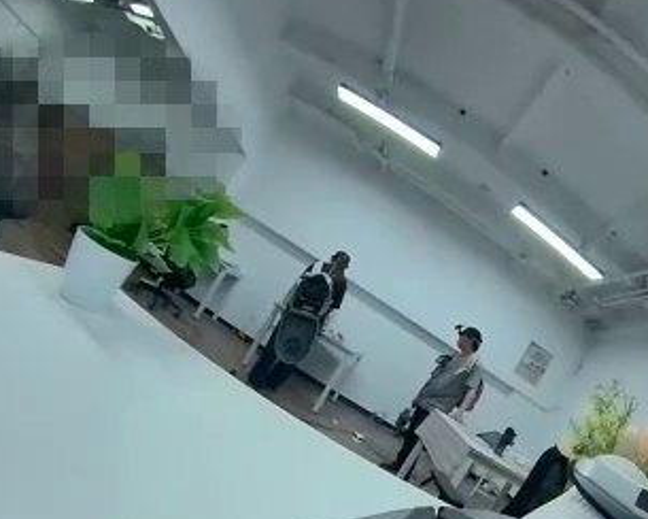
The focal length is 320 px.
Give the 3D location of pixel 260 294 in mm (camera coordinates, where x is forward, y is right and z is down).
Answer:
(4444, -855, 448)

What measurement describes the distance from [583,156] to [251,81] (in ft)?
13.08

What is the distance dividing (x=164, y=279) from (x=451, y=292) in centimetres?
358.5

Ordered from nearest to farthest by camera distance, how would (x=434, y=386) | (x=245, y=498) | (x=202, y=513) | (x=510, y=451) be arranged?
(x=202, y=513) < (x=245, y=498) < (x=510, y=451) < (x=434, y=386)

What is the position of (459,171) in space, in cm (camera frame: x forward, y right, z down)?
(385.9, 162.8, -118.1)

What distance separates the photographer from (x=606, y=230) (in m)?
2.75

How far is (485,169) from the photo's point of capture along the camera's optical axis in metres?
3.41

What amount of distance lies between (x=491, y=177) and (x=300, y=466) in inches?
151.12

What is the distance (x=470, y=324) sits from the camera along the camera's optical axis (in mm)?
3897

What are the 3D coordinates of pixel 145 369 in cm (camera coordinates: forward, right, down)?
(43.8, -25.9, 13.8)

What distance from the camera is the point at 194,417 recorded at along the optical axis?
390 mm

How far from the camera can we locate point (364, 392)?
12.663 ft

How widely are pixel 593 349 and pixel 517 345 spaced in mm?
1190

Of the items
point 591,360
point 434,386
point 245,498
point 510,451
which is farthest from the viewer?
point 591,360

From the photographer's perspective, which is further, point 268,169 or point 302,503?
point 268,169

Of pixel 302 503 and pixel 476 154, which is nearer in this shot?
pixel 302 503

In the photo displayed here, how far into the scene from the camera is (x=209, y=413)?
1.383ft

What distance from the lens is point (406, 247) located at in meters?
4.31

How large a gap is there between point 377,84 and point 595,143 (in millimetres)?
2391

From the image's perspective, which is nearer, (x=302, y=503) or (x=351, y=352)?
(x=302, y=503)

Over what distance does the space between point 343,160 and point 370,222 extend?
3.393ft

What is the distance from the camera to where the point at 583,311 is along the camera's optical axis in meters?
3.63

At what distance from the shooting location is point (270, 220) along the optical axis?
15.457 ft
